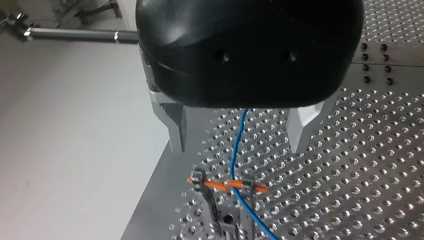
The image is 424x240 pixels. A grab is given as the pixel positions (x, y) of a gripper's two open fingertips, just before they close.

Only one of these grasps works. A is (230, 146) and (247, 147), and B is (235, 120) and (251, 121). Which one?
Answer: A

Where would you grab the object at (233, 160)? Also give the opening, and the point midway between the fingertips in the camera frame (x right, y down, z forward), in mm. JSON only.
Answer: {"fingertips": [[228, 146], [249, 148]], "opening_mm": 26, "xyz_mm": [31, 27, 381]}

